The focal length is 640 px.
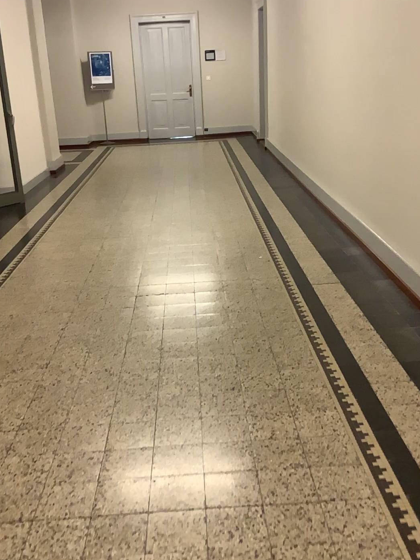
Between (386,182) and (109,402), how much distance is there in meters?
2.64

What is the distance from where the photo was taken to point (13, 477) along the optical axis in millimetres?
2504

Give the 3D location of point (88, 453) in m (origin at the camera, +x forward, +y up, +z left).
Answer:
(2.63, -0.70, 0.49)

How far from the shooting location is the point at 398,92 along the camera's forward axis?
4172 millimetres

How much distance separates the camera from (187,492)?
7.76 ft

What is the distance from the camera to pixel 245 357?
3423mm

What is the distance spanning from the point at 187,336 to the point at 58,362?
2.43 feet

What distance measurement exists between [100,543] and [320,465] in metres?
0.87

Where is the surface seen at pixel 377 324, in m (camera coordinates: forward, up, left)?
(3.73, -0.25, -0.97)

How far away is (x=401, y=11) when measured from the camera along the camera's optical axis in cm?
398

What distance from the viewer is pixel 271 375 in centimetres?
321

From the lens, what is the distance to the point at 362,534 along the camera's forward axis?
213cm

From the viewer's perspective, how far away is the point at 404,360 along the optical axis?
327cm

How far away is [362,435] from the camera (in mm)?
2666

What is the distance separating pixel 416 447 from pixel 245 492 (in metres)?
0.72

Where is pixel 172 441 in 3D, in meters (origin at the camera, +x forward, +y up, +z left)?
(2.69, -0.67, 0.15)
